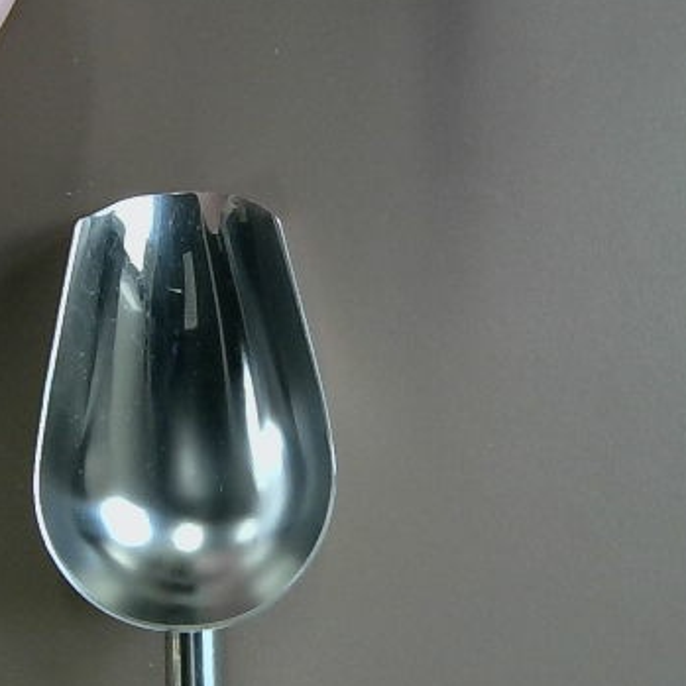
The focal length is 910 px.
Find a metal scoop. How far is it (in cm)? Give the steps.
Pixel: (185, 464)
Edges: (38, 514), (327, 514)
Size in the image = 327 - 38 = 289 px
Real size ≈ 9.3 cm
Depth = focal length × real size / size in the image = 910 × 9.3 / 289 = 29.3 cm
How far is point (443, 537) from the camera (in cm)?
33.3
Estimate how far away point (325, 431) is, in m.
0.295
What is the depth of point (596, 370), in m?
0.327
